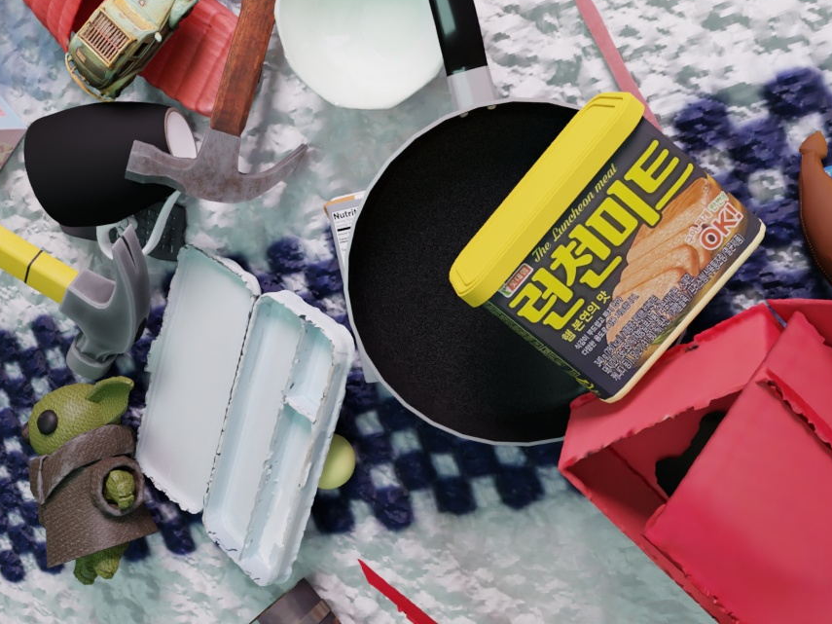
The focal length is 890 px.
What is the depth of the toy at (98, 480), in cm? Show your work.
Edge pixels: (75, 383), (106, 578)
Real size across the view ≈ 15.6 cm
Size in the image = √((106 − 75)² + (578 − 383)²) = 197 px
Distance from the camera = focal length × real size ÷ size in the image = 890 × 15.6 ÷ 197 = 70.5 cm
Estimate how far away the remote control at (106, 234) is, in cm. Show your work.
Edge pixels: (61, 230), (179, 198)
Real size across the view ≈ 9.6 cm
Size in the image = √((179 − 61)² + (230 − 198)²) = 122 px
Distance from the camera = focal length × real size ÷ size in the image = 890 × 9.6 ÷ 122 = 70.0 cm
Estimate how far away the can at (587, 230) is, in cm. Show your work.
Edge pixels: (643, 105), (468, 304)
Real size across the view ≈ 14.1 cm
Size in the image = √((643 − 468)² + (304 − 105)²) = 265 px
Distance from the camera = focal length × real size ÷ size in the image = 890 × 14.1 ÷ 265 = 47.4 cm
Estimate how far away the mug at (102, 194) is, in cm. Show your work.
Edge pixels: (23, 151), (197, 151)
Real size across the view ≈ 12.7 cm
Size in the image = 197 − 23 = 174 px
Distance from the camera = focal length × real size ÷ size in the image = 890 × 12.7 ÷ 174 = 65.0 cm
